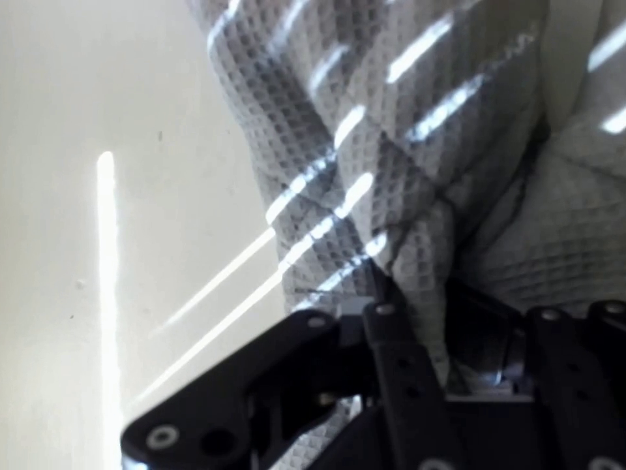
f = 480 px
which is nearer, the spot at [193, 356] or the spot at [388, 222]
the spot at [388, 222]

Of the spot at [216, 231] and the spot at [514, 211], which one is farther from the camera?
the spot at [216, 231]

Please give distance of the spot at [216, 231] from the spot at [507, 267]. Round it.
12 centimeters

